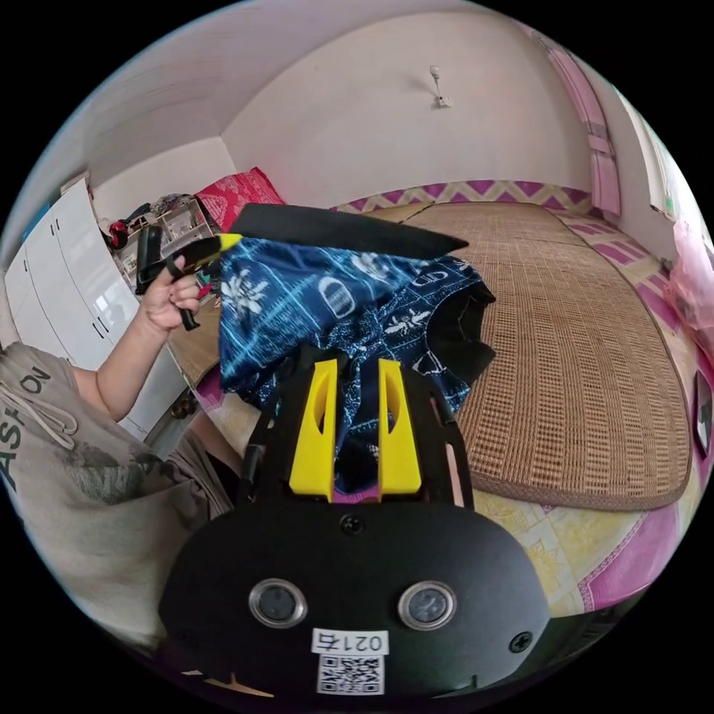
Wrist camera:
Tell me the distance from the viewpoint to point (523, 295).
15.0 inches
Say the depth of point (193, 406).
78.2 inches
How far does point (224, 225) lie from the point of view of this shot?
76.4 inches
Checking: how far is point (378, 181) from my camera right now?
65.4 inches
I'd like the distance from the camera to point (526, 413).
8.9 inches
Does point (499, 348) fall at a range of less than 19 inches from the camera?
Yes
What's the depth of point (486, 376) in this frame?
11.3 inches
